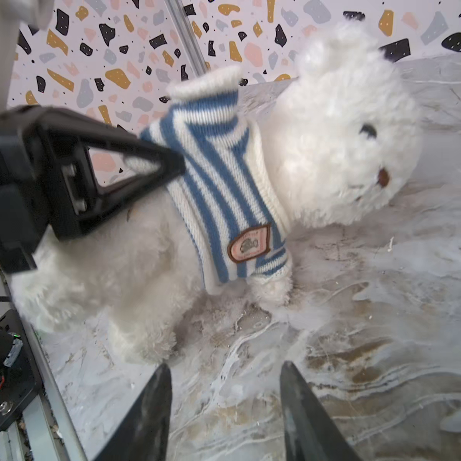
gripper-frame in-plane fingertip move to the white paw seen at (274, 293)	right: 1.9 inches, then down: 3.0 inches
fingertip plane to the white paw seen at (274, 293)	5.2 inches
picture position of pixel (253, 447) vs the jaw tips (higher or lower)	lower
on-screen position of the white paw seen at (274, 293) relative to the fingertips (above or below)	above
